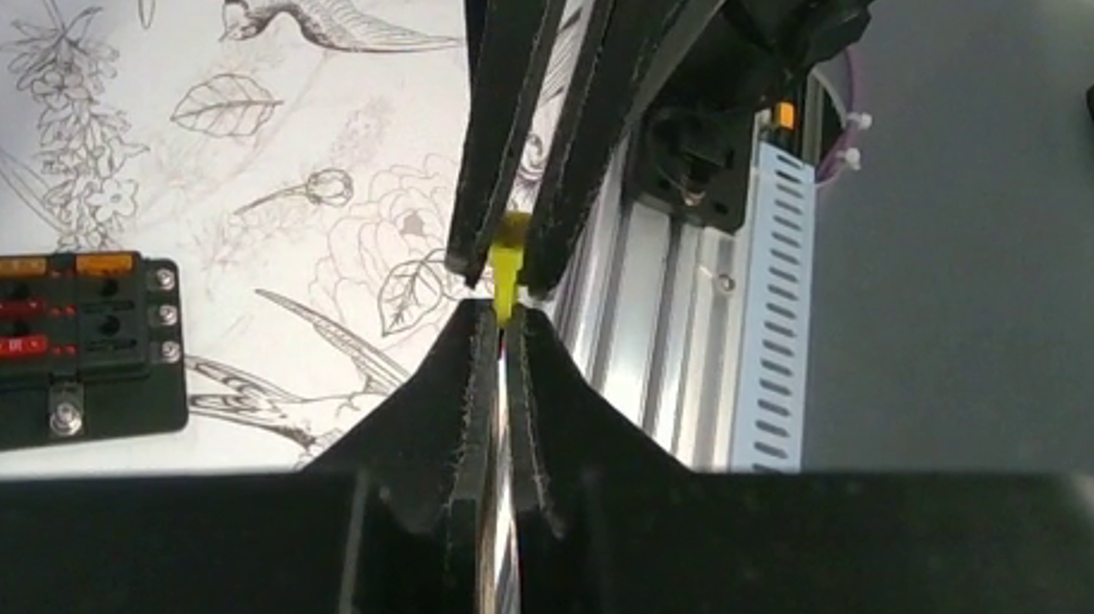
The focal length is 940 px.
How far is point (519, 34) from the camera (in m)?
0.125
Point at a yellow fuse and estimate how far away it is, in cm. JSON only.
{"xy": [108, 261], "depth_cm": 34.8}
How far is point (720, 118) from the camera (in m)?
0.517
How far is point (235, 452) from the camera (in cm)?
36.1
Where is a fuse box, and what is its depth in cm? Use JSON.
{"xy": [60, 350], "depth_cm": 33.5}
